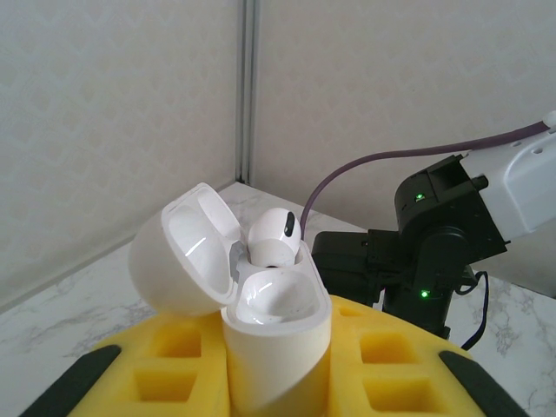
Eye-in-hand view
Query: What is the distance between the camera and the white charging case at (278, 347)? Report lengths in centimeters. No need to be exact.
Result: About 6 centimeters from the camera.
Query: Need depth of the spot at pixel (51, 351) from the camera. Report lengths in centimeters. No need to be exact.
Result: The camera is 42 centimeters from the spot at pixel (51, 351).
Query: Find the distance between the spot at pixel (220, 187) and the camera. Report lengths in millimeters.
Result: 874 millimeters.
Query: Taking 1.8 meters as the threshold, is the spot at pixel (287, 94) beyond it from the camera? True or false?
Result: false
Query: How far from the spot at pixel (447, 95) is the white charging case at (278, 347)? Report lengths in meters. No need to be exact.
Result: My estimate is 0.66 meters.
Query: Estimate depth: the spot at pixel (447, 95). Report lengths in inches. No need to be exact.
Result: 24 inches, roughly.
